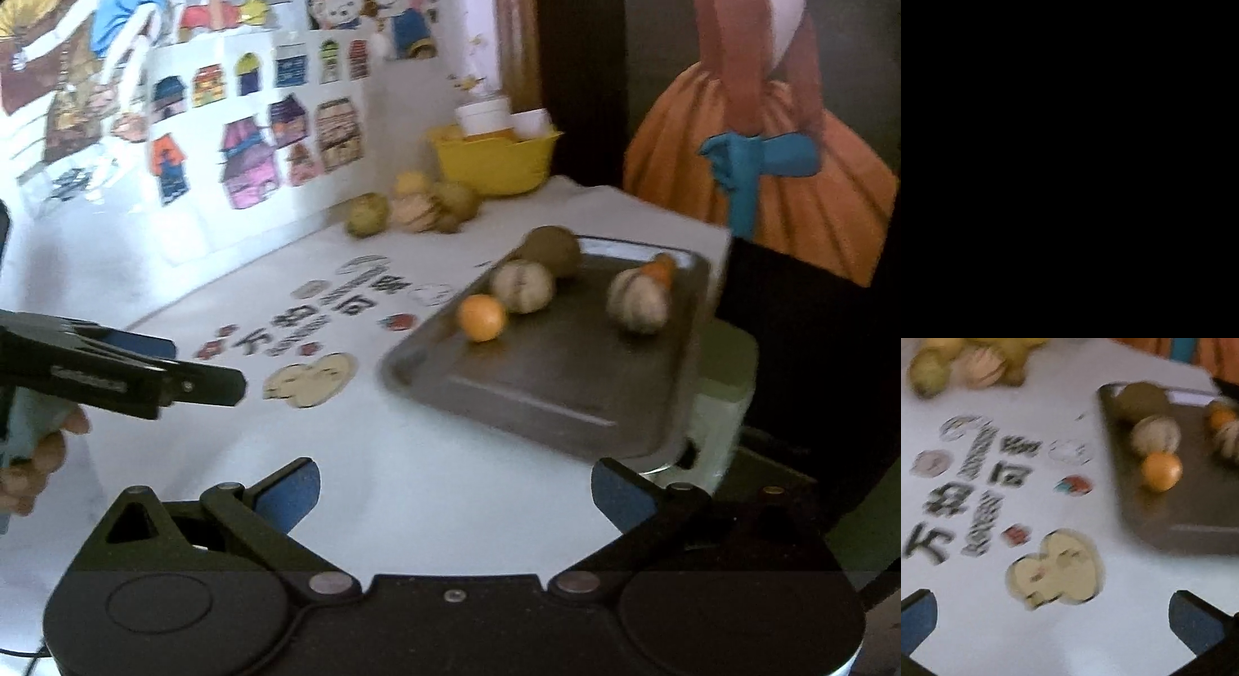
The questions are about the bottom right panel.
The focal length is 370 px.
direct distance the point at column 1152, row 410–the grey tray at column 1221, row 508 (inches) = 5
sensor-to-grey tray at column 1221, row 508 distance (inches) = 12
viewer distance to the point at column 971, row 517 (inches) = 10
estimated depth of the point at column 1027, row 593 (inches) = 9
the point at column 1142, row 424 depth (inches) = 14
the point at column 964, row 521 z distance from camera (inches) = 10
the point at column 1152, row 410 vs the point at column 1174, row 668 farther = point at column 1152, row 410
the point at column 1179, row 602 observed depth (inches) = 5
